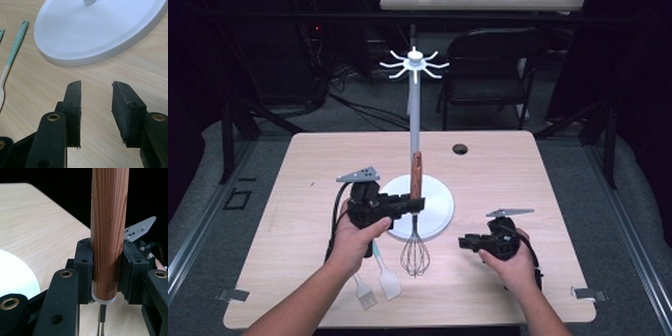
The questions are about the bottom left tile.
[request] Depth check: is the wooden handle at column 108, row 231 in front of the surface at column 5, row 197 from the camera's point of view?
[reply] yes
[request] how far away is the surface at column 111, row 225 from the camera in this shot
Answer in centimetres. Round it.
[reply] 9 centimetres
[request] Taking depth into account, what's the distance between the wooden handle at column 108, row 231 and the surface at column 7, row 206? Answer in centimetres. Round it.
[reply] 43 centimetres
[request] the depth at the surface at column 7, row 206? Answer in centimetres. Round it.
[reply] 44 centimetres
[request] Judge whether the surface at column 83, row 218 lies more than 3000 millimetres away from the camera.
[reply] no
